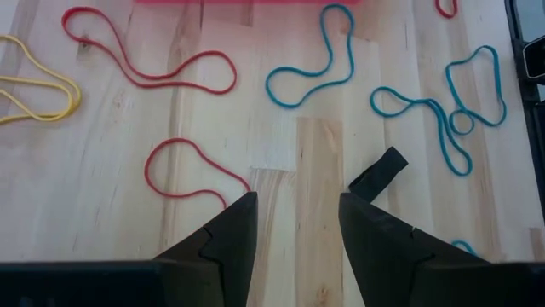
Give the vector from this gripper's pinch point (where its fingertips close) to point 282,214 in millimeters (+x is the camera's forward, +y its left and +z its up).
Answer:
(109, 4, -27)

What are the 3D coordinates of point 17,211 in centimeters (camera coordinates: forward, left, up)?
(17.5, 16.5, -3.5)

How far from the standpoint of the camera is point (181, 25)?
0.230m

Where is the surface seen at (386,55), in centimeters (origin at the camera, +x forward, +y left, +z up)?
(27.7, -11.3, 10.1)

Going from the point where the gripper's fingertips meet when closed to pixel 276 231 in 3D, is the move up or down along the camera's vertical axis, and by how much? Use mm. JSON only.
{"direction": "down", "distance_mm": 39}

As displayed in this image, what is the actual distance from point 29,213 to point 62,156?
0.041 m

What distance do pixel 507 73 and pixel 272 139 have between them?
298 mm

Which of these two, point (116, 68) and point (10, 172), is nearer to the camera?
point (10, 172)

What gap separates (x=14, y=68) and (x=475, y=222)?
1.320ft

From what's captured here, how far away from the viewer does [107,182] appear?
0.629 ft

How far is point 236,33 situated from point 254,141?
98mm

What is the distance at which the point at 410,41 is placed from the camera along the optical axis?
11.40 inches

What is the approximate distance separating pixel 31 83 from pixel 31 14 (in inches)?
2.12

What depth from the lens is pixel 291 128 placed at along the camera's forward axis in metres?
0.235

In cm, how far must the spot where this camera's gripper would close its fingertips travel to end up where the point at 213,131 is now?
12.9

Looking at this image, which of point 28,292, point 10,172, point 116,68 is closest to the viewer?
point 28,292

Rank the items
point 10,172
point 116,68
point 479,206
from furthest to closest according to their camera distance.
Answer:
point 479,206 > point 116,68 > point 10,172

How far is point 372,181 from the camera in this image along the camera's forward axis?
230 mm

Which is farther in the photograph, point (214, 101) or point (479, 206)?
point (479, 206)

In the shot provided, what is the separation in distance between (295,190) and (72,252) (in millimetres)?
159

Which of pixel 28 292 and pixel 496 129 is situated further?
pixel 496 129

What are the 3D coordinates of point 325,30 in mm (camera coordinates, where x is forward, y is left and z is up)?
(265, -49, 122)

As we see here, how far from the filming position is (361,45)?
272mm

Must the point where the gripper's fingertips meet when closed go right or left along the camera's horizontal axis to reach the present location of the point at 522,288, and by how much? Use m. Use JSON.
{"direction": "right", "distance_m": 0.023}

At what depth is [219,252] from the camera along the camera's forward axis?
6.1 cm

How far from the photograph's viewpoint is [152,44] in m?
0.220

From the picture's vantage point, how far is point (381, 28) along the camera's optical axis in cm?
28.3
